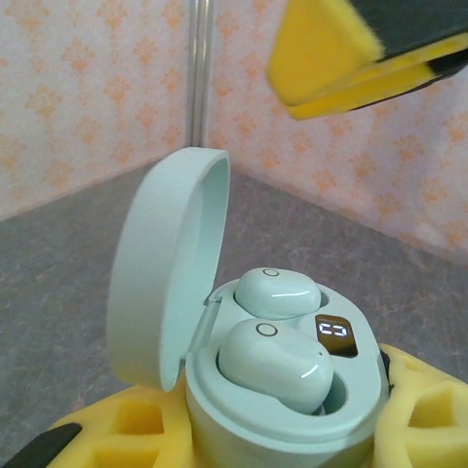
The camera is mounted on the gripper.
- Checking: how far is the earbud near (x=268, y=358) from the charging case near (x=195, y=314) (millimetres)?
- 27 millimetres
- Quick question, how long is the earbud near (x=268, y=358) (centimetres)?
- 2.0 centimetres
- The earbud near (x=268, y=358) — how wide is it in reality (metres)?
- 0.013 metres
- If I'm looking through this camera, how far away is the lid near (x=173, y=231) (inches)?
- 2.0 inches
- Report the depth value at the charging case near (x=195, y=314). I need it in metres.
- 0.086 metres
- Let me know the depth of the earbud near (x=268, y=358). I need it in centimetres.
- 6.5 centimetres
